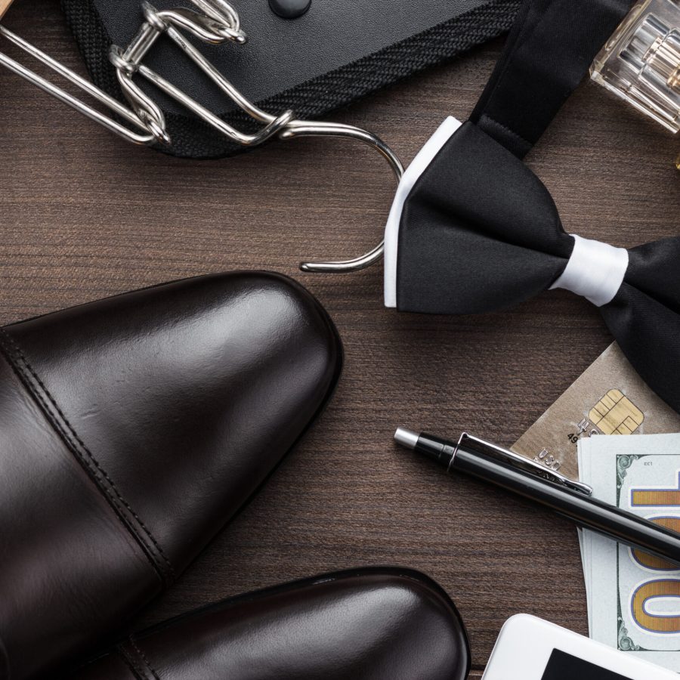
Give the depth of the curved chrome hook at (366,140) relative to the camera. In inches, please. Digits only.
11.5
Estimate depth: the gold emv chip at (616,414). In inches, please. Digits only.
12.0
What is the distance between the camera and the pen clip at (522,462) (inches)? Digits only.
12.0
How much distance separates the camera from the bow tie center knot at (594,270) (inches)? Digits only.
11.5
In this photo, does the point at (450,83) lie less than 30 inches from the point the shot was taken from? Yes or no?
Yes
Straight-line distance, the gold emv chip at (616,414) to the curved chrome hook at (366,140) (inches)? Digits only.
3.9
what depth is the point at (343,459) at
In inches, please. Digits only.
12.0
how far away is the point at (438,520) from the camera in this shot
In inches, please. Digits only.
12.0
